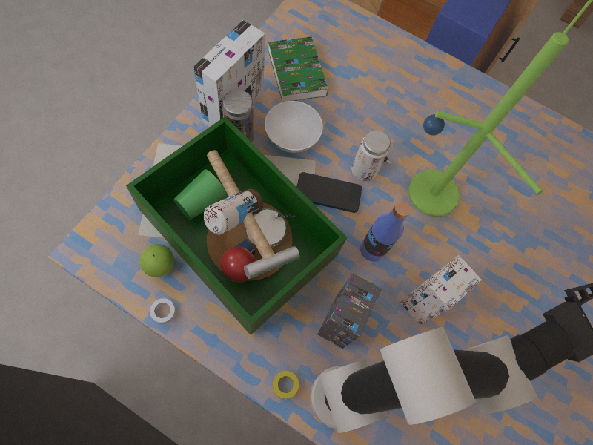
From the viewpoint of this photo, the jar near x=370, y=155 is 1.03 metres away.
The segment joining the bowl near x=293, y=126 and the jar near x=370, y=155 has a length of 0.24 metres.
Seen from the camera, the bottle near x=385, y=232 lies at a depth of 0.92 metres.
The estimated depth of the bowl near x=293, y=126 from the camera is 1.17 metres.
In this photo, of the surface at x=559, y=222 and the hammer near x=253, y=228, the more distant one is the surface at x=559, y=222.
Of the surface at x=238, y=186 and the surface at x=182, y=0, the more distant from the viewpoint is the surface at x=182, y=0.
The camera is separated from the surface at x=584, y=271 by 1.10 metres.
The camera's distance to the surface at x=249, y=61 comes out to 1.04 metres.
